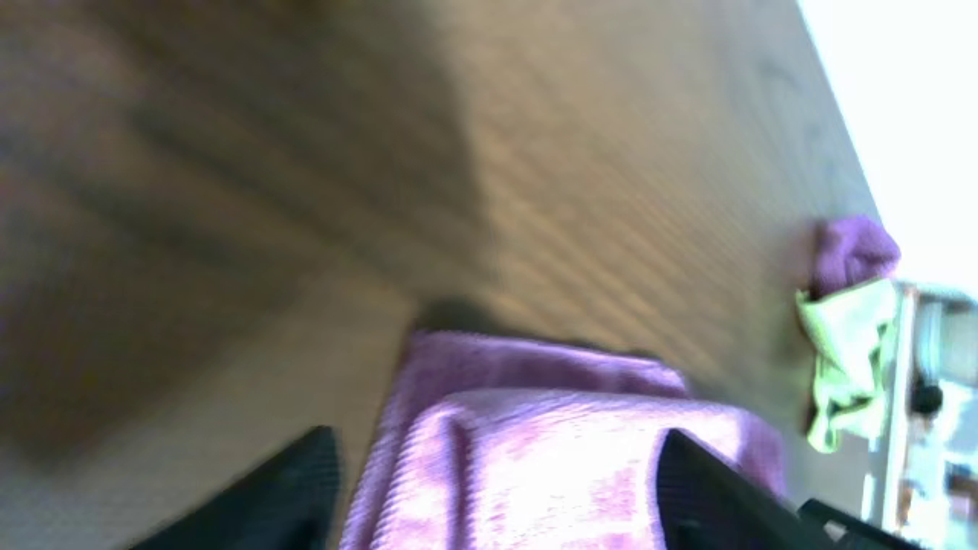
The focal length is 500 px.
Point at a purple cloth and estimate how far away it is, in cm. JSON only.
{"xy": [858, 258], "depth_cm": 49.5}
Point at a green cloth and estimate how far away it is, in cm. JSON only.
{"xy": [847, 321], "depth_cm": 45.8}
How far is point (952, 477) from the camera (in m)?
1.102
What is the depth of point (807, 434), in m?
0.508
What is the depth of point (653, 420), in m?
0.226
